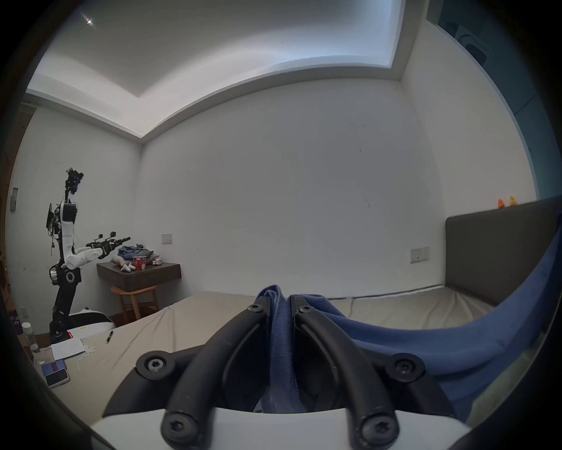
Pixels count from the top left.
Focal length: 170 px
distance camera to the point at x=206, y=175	1337 millimetres
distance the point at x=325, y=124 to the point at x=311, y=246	932 millimetres
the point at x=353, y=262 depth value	1020 millimetres
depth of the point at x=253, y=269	1188 millimetres
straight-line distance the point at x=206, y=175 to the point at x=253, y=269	907 millimetres
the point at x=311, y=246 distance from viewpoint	1096 millimetres
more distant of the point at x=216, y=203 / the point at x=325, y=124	the point at x=216, y=203
